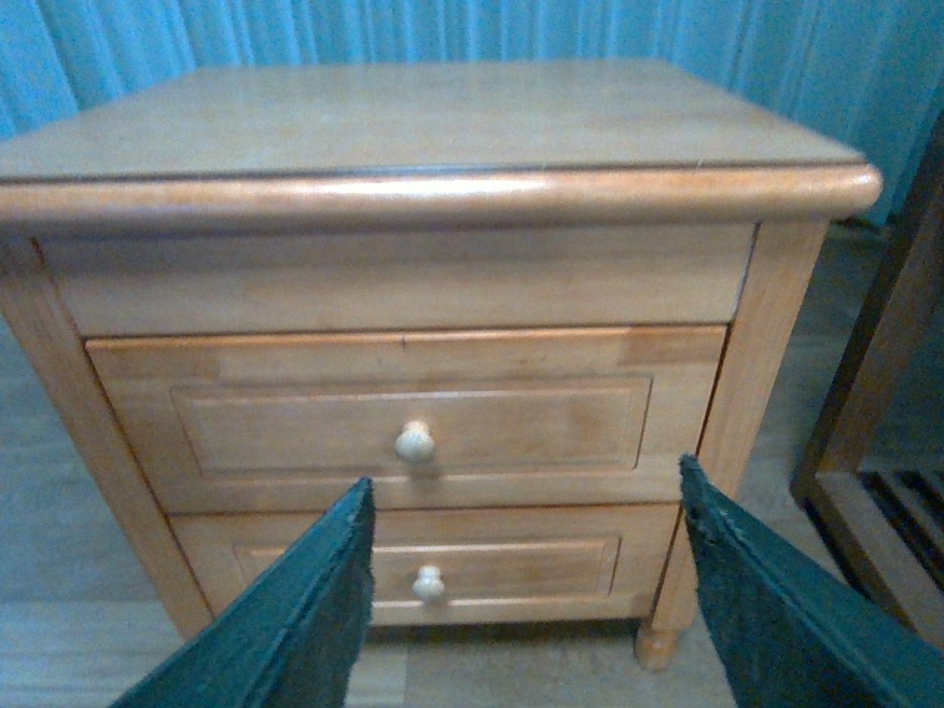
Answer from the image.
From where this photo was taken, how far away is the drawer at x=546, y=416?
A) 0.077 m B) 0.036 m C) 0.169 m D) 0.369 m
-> D
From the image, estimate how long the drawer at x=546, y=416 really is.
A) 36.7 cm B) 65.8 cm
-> A
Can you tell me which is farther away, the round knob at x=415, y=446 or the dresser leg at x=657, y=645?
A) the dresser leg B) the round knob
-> A
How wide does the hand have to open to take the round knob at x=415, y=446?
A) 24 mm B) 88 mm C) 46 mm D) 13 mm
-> A
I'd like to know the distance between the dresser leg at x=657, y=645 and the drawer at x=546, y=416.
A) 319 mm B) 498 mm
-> A
